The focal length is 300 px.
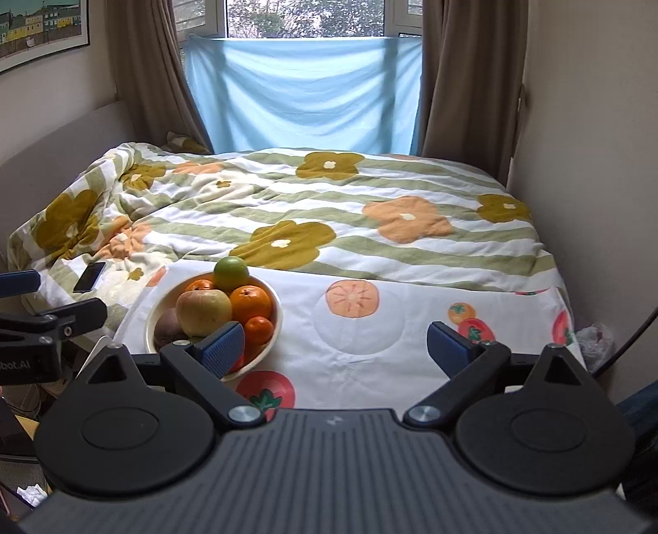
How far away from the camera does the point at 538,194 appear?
1108mm

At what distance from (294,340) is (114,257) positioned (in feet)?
2.665

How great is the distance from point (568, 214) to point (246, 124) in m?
1.653

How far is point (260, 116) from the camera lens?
5.139 ft

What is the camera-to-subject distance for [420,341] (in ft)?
1.308

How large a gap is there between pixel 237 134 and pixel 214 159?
1.326 ft

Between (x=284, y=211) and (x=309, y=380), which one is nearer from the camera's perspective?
(x=309, y=380)

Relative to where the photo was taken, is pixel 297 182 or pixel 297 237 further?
pixel 297 182

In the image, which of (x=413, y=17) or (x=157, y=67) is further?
(x=157, y=67)

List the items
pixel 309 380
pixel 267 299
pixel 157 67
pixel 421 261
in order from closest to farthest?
pixel 309 380, pixel 267 299, pixel 421 261, pixel 157 67

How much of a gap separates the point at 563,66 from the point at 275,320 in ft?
4.359

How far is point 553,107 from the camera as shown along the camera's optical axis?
904mm

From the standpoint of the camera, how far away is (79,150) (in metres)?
1.016

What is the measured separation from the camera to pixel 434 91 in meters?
1.263

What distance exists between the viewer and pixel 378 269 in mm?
779

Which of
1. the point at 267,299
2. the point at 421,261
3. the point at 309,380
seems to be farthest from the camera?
the point at 421,261

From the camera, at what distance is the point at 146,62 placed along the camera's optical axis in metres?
1.245

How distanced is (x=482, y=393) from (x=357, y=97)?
1.651m

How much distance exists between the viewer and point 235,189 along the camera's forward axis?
1.124 m

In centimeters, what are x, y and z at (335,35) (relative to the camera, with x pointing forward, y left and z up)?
(130.0, -1.6, 112.3)

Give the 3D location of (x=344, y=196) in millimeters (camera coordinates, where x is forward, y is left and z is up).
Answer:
(1073, -43, 199)

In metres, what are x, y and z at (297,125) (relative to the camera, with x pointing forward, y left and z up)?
(1.586, 0.196, 0.699)

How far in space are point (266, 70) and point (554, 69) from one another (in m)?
1.405
